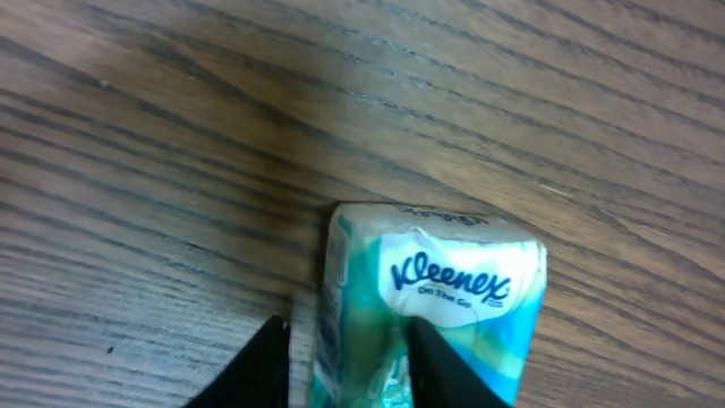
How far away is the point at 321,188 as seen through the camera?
0.321 ft

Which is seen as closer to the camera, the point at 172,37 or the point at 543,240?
the point at 172,37

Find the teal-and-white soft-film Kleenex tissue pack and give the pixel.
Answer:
(454, 282)

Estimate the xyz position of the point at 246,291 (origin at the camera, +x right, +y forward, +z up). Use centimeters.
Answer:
(-3.1, 10.1, -2.5)

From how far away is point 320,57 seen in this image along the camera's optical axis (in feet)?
0.295

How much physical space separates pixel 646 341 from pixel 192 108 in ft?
0.551

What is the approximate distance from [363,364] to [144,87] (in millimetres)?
82

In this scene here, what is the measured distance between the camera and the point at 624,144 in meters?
0.111

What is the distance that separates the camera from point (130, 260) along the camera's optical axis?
0.094 m

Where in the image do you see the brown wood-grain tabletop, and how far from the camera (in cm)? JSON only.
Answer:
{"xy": [170, 135], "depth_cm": 8.8}

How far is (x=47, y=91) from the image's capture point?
3.21 inches

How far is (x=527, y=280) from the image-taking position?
91mm

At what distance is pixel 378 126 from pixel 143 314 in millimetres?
80

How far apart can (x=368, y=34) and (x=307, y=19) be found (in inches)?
0.60

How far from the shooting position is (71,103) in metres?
0.083

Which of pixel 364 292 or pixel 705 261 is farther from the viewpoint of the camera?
pixel 705 261

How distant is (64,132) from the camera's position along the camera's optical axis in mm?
84

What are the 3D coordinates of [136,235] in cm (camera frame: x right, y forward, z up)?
(-5.6, 9.2, -0.8)
